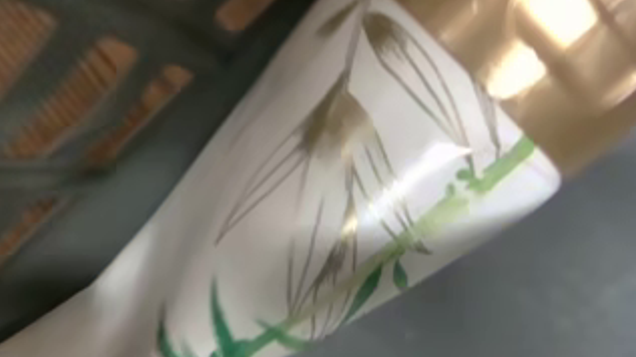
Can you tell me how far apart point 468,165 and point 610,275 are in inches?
2.59

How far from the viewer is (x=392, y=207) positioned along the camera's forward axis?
8.8 cm

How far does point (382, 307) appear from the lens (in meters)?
0.141

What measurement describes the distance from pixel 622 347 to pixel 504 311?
2.4 centimetres

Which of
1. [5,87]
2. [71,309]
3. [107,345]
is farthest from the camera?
[71,309]

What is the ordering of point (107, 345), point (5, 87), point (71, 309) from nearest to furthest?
point (5, 87)
point (107, 345)
point (71, 309)

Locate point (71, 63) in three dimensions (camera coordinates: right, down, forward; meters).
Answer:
(-0.034, -0.016, 0.087)

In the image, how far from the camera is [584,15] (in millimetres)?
82

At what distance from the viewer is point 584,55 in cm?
8.4

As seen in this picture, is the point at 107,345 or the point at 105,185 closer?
the point at 107,345

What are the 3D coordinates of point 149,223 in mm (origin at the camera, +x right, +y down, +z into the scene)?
(-34, 9, 130)

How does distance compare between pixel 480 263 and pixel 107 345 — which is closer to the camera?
pixel 107 345

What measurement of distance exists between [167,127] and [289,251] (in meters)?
0.052

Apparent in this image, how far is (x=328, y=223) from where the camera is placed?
0.087 metres

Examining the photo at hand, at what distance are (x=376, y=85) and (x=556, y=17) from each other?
0.073 ft

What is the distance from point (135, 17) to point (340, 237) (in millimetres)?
41

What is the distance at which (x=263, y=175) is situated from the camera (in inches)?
3.56

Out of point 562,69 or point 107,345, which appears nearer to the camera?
point 562,69

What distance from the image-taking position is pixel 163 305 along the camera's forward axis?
0.317 ft

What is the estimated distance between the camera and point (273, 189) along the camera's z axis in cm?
8.9

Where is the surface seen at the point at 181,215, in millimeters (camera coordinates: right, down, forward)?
(-23, 6, 107)

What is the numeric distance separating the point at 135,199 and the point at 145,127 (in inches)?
0.76

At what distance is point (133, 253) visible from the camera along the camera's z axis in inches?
4.99
